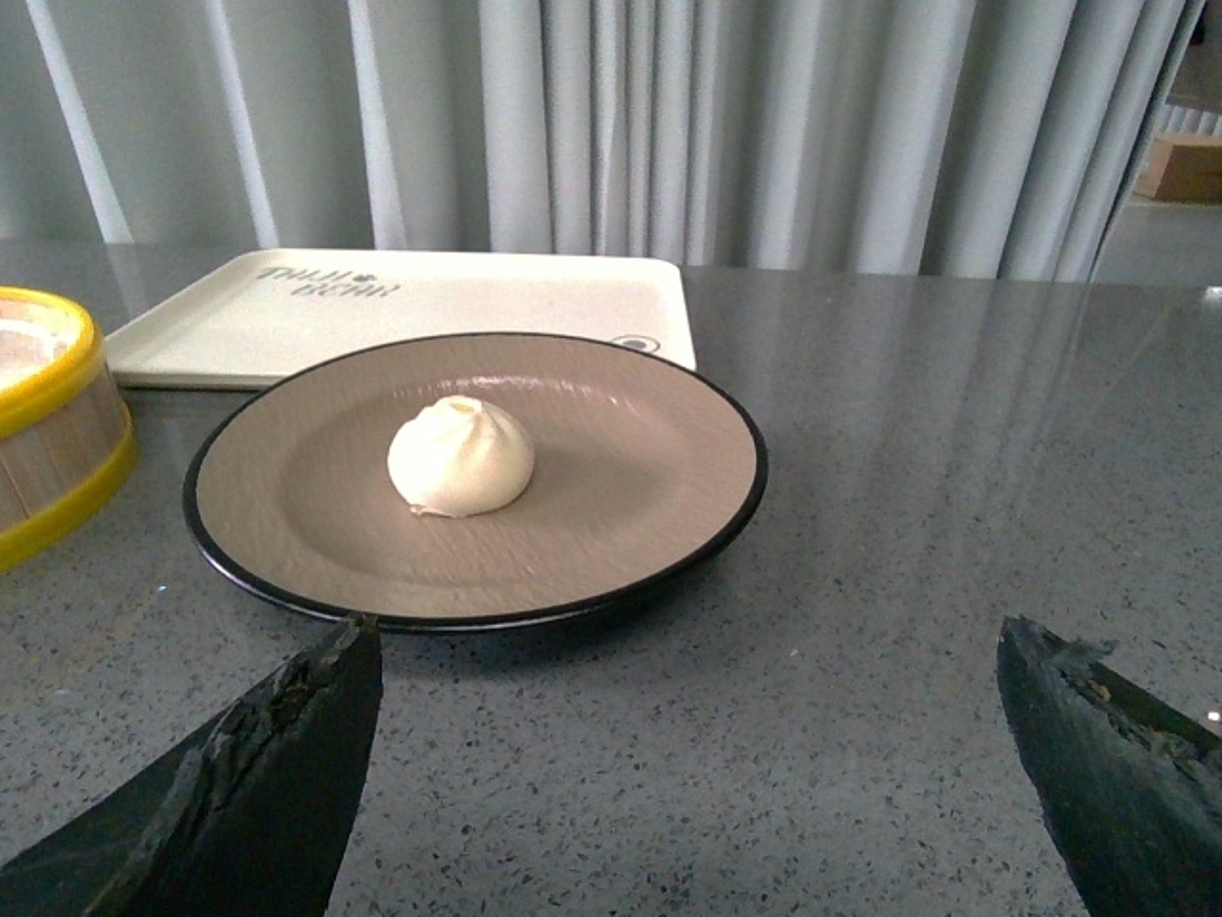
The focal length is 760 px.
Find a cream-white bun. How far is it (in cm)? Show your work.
Pixel: (461, 459)
Edges: (388, 456), (535, 456)
Span in pixels = 535 - 388 = 147 px
Physical span ~ 5.7 cm
Distance = focal length * physical span / span in pixels = 760 * 5.7 / 147 = 29.5 cm
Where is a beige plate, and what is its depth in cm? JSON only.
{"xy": [632, 438], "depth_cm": 34.7}
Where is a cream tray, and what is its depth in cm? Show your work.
Pixel: (384, 306)
Edges: (124, 325), (684, 298)
Span in pixels = sqrt((684 - 124)**2 + (325 - 298)**2) = 561 px
Physical span ~ 39.3 cm
Distance = focal length * physical span / span in pixels = 760 * 39.3 / 561 = 53.2 cm
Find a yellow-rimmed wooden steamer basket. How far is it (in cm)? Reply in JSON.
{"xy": [48, 430], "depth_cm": 31.2}
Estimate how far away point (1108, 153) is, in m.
0.632
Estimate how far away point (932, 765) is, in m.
0.231
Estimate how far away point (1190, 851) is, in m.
0.071
